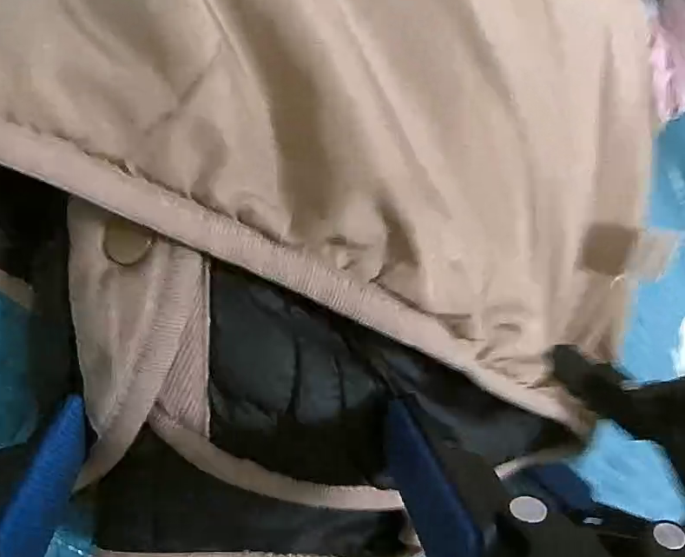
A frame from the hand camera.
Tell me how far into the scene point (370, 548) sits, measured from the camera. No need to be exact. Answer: Somewhere near 15 cm.
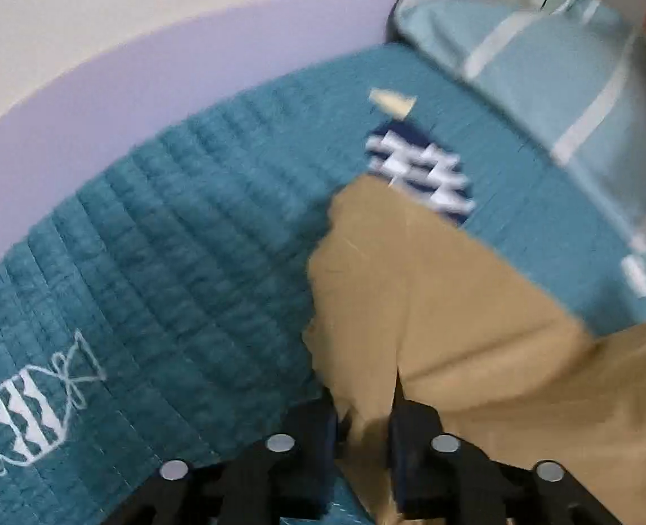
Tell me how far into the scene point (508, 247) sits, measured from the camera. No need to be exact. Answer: Somewhere near 19 cm.
